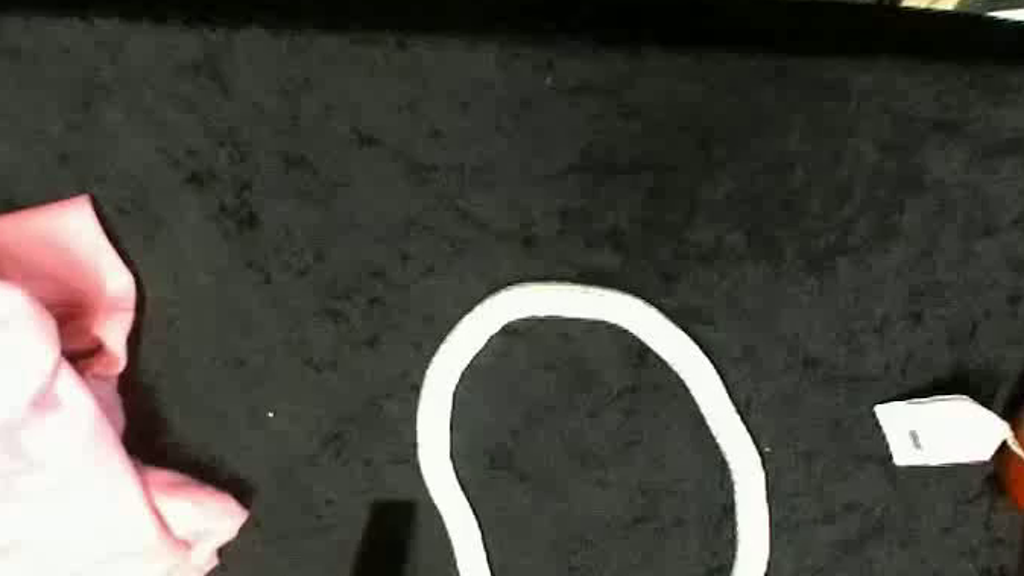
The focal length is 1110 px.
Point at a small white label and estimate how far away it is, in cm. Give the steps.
Position in the image: (942, 432)
Edge pixels: (885, 433), (1007, 426)
Size in pixels = √((1007 − 885)² + (433 − 426)²) = 122 px
Physical size ≈ 5.0 cm
Depth = focal length × physical size / size in pixels = 1110 × 5.0 / 122 = 45.5 cm
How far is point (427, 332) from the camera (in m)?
0.47
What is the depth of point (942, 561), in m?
0.53
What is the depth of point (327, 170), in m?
0.44
